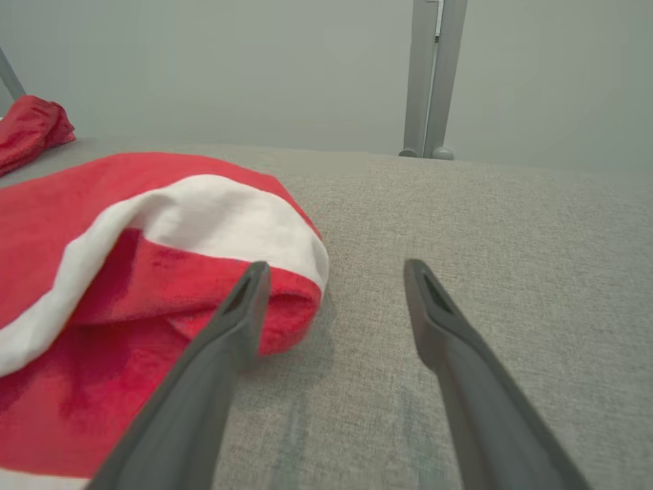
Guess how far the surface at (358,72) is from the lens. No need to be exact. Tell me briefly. Looks like 52 cm.
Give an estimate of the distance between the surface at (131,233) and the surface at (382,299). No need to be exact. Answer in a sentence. The distance is about 12 cm.
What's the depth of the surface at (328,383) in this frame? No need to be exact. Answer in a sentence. That's 15 cm.
